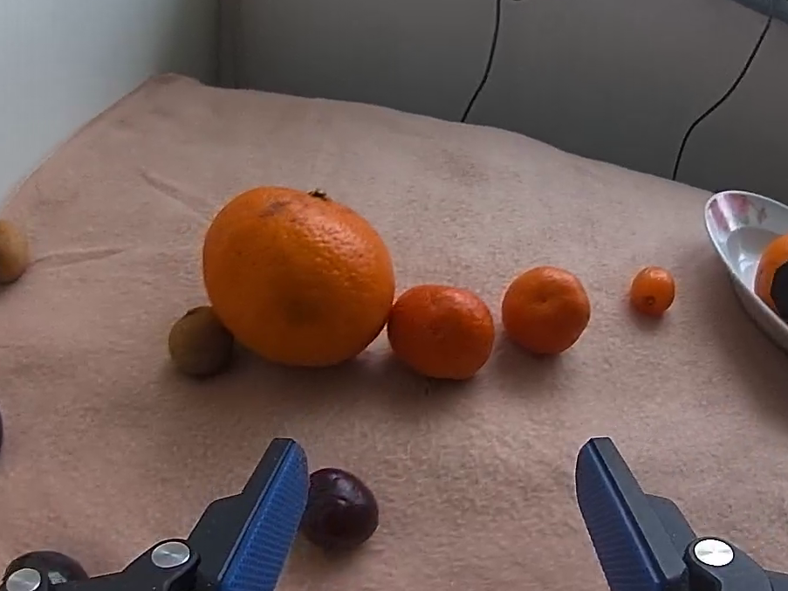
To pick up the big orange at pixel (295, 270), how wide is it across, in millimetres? 69 millimetres
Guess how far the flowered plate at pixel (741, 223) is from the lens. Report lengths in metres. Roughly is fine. 0.34 metres
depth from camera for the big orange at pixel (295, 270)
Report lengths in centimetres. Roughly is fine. 17 centimetres
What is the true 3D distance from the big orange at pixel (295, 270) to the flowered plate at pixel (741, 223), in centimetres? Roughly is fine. 31 centimetres
